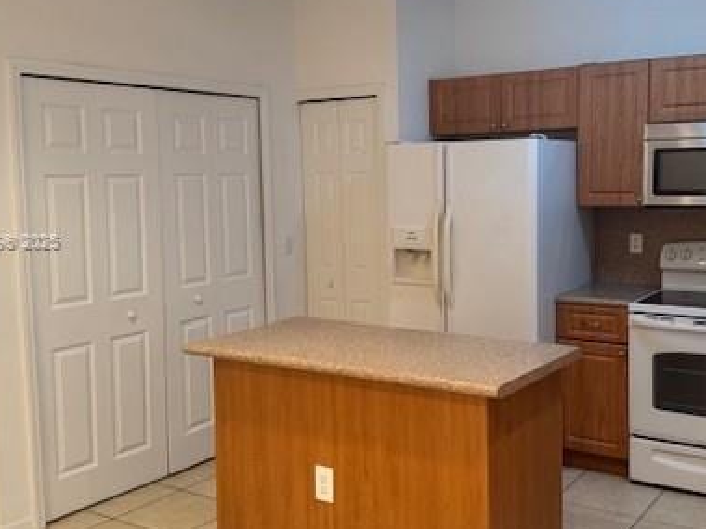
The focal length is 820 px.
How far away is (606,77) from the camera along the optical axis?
159 inches

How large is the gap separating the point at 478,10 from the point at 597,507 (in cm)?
284

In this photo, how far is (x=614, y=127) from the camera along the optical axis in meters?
4.03

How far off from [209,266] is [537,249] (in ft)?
5.67

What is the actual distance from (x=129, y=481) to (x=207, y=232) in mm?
1298

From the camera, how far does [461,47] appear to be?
4854 millimetres

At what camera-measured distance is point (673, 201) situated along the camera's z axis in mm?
3861

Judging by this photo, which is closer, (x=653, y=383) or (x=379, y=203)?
(x=653, y=383)

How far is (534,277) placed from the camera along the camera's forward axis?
3.90 meters

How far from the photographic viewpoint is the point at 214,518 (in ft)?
12.3

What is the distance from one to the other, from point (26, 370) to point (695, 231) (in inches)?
129

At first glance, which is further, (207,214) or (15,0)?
(207,214)

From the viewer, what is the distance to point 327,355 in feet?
9.17

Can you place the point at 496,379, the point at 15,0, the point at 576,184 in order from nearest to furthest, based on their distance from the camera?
the point at 496,379 → the point at 15,0 → the point at 576,184

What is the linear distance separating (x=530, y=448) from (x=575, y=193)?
74.1 inches

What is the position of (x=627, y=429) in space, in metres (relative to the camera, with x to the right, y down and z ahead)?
(1.33, 0.80, 3.92)

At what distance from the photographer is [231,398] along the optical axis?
311 cm

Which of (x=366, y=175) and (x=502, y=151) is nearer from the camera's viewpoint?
(x=502, y=151)

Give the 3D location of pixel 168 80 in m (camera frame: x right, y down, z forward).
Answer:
(-0.91, -0.91, 4.07)

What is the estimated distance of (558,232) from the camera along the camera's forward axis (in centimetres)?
408

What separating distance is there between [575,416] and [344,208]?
171 centimetres

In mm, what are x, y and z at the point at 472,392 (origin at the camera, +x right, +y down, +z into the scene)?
(348, 370, 2365)

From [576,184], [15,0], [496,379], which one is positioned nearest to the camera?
[496,379]
